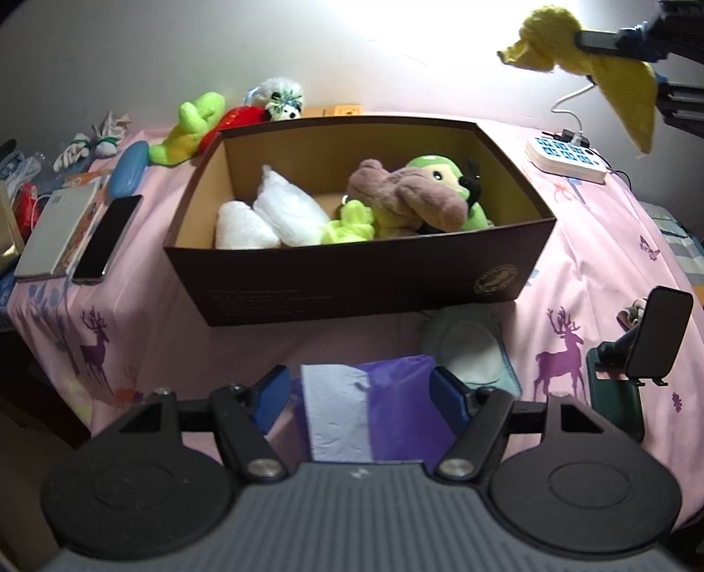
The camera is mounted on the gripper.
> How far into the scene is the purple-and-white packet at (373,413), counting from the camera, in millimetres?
182 millimetres.
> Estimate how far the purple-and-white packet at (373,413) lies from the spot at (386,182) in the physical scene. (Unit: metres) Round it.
0.25 metres.
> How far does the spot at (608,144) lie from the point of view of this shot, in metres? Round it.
0.63 metres.
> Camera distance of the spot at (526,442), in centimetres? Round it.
22 centimetres.
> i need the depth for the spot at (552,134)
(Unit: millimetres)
579 millimetres.
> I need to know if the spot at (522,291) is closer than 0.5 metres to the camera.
Yep.
